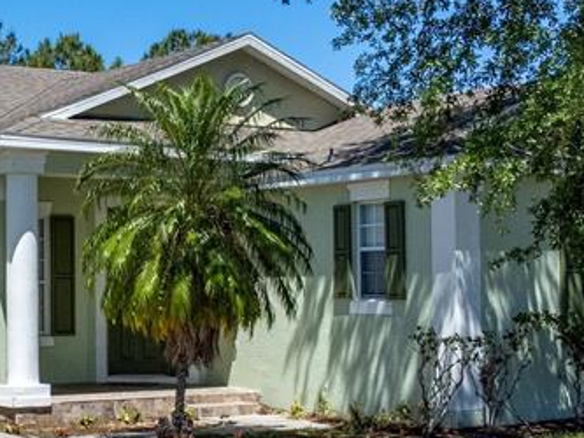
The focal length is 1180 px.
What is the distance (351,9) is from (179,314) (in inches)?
131

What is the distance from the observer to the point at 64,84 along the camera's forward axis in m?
17.7

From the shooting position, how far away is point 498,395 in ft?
46.5

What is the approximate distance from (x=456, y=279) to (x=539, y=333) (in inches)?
67.5

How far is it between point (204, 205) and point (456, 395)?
4013mm

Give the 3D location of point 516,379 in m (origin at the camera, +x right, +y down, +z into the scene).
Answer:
(2.58, 1.90, 14.43)

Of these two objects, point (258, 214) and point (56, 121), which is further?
point (56, 121)

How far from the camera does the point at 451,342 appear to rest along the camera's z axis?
13.6 metres

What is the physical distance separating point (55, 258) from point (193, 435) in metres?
4.19

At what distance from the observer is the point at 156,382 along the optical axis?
16417 millimetres

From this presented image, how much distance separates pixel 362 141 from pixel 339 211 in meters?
1.19

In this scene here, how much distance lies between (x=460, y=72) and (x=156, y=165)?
10.8 ft

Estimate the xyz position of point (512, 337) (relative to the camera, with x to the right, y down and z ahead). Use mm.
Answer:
(2514, 1389, 14311)

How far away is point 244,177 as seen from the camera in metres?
12.0

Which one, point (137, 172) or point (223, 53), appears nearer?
point (137, 172)

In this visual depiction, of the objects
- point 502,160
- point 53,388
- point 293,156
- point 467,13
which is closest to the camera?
point 502,160

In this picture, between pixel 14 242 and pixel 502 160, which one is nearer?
pixel 502 160

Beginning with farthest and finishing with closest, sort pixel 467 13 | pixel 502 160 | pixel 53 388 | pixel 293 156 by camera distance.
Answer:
1. pixel 53 388
2. pixel 293 156
3. pixel 467 13
4. pixel 502 160

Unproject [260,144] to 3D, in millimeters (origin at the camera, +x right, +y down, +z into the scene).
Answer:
(-365, -816, 13101)

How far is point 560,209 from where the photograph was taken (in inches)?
391

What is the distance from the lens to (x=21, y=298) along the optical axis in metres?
14.0

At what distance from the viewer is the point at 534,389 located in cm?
1469

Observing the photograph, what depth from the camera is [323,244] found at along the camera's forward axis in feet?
50.3
